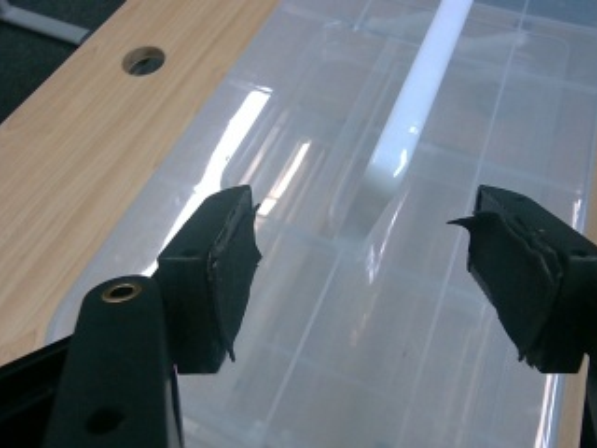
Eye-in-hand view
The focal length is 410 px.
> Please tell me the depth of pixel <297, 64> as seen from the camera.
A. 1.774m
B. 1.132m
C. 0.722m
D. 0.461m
D
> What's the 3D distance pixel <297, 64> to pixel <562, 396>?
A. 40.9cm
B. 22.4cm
A
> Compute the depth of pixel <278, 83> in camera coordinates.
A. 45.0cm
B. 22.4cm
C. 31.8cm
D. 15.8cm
A
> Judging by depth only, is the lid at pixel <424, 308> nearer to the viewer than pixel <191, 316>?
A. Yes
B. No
B
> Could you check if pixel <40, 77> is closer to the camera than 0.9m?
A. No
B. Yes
A
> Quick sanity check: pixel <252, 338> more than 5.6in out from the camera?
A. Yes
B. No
A
